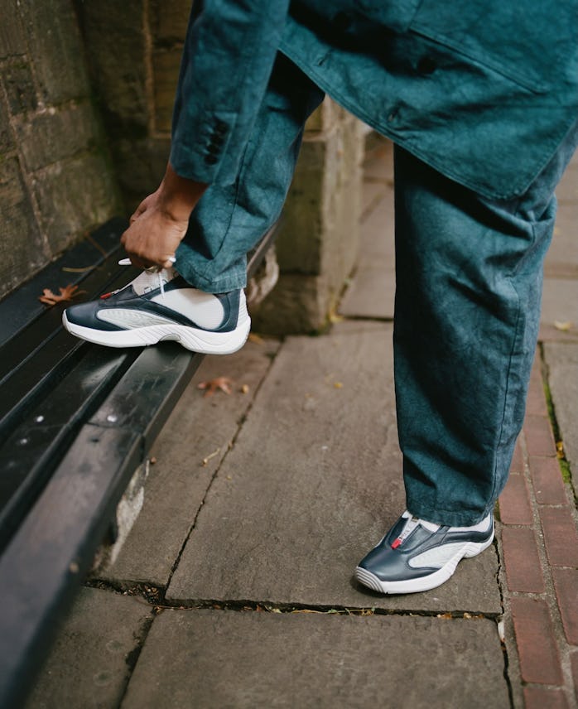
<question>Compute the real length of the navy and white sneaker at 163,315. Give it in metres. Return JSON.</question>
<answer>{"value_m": 0.29}</answer>
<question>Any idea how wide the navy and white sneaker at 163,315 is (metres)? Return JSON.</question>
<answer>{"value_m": 0.11}</answer>
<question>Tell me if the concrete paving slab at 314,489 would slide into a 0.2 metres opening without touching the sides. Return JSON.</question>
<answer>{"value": false}</answer>
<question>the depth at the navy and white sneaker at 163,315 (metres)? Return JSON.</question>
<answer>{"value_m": 1.61}</answer>
